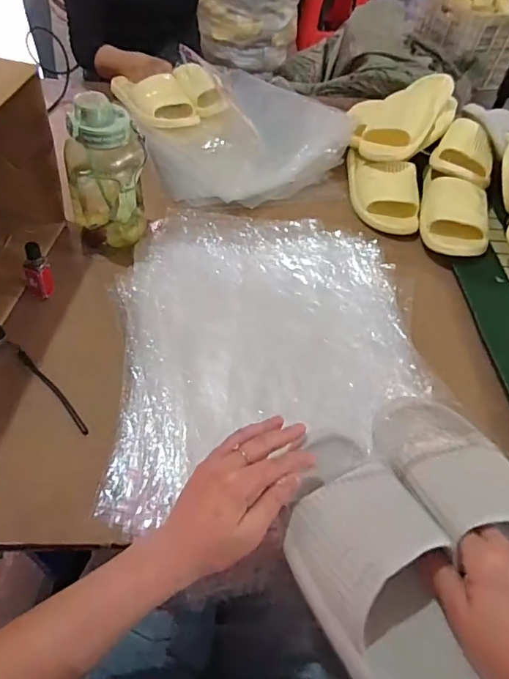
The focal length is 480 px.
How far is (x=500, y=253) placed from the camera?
0.796m

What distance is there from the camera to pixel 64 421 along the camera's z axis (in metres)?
0.536

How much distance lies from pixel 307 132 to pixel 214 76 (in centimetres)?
19.9

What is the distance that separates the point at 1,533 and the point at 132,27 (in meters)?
1.078

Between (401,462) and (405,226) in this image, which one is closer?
(401,462)

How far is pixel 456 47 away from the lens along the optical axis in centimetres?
238.0

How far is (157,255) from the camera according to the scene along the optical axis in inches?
25.82

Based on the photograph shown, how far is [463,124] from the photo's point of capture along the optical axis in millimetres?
846

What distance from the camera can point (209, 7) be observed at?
2.251 m

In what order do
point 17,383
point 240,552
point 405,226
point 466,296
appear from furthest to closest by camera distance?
1. point 405,226
2. point 466,296
3. point 17,383
4. point 240,552

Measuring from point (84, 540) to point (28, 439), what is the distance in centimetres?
12.7

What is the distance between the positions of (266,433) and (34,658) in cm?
24.2

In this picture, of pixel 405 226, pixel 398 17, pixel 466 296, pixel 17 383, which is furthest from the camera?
pixel 398 17

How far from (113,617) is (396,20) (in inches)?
57.73

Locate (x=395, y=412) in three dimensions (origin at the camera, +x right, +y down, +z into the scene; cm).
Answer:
(13.8, 7.0, 49.0)

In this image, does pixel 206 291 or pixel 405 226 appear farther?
pixel 405 226

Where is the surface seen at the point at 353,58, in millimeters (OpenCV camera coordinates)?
(240, -688, 1141)

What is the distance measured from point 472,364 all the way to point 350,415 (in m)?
0.210

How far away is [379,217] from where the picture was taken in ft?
2.700

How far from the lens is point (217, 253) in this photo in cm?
68.3

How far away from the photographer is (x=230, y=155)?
827 millimetres

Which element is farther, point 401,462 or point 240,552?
point 401,462

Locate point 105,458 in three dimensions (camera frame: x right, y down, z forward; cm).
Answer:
(-16.3, 12.7, 51.7)
